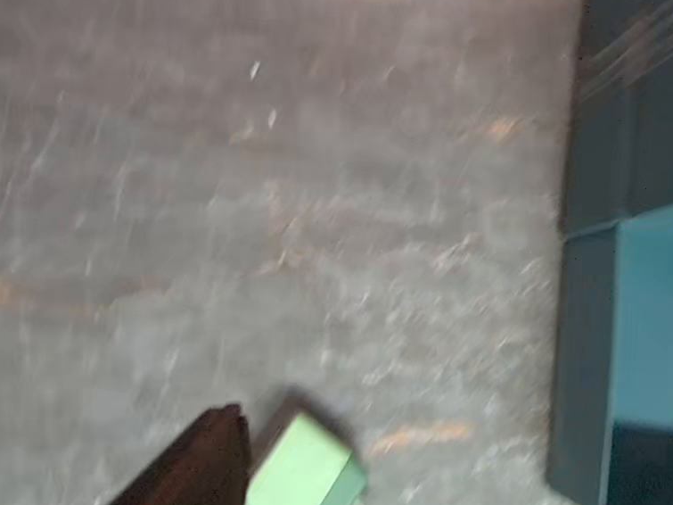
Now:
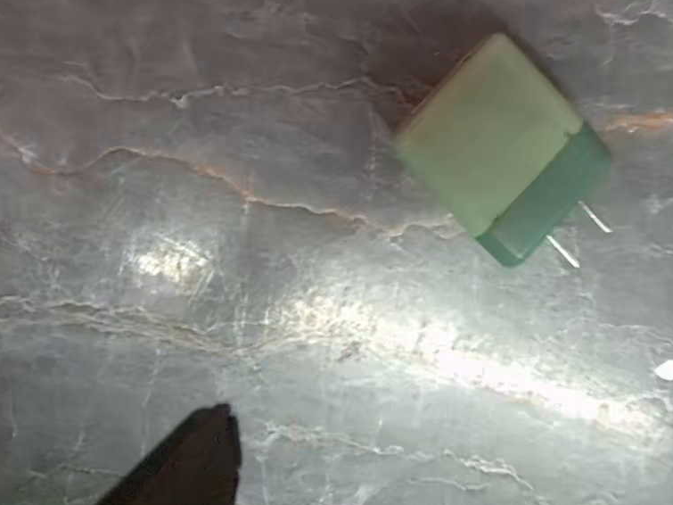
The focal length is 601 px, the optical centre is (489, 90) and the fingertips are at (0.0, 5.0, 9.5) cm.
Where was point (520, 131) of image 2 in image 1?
[313, 469]
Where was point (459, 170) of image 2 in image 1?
out of view
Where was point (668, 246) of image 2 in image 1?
out of view
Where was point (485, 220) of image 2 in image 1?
out of view
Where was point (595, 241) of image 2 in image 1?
out of view
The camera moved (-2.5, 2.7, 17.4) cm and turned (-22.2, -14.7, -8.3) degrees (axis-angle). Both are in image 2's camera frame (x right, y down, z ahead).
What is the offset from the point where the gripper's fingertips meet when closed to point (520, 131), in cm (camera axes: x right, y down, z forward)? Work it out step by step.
Match in image 1: (313, 469)
Lens distortion: small
Without the rotation = (313, 469) rotated by (22.2, 14.7, 8.3) degrees = (457, 174)
Parallax in x = 457 - 520 = -63 px
Pixels from centre = 457 - 489 = -32 px
Depth = (focal length * move right - pixels from centre * move ahead) / parallax = (601 * (-2.5) - (-32) * 17.4) / (-63) = (-1502.5 - (-556.8)) / (-63) = -945.7 / (-63) = 15.0 cm
Right of the camera = (x - centre x) * depth / focal length = (520 - 489) * 15.0 / 601 = 0.8 cm
Down from the camera = (y - centre y) * depth / focal length = (131 - 90) * 15.0 / 601 = 1.0 cm
From the fingertips = (right, down, depth) - fingertips = (0.8, 1.0, 15.0) - (0.0, 5.0, 9.5) = (0.8, -4.0, 5.5) cm
Between the fingers? no
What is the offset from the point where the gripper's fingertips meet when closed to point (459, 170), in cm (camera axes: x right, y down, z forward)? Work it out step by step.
Match in image 1: out of view, so can't triangulate
Depth ≈ 15.2 cm
Right of the camera = (x - centre x) * depth / focal length = (459 - 489) * 15.2 / 601 = -0.8 cm
Down from the camera = (y - centre y) * depth / focal length = (170 - 90) * 15.2 / 601 = 2.0 cm
From the fingertips = (right, down, depth) - fingertips = (-0.8, 2.0, 15.2) - (0.0, 5.0, 9.5) = (-0.8, -3.0, 5.7) cm
Between the fingers? no
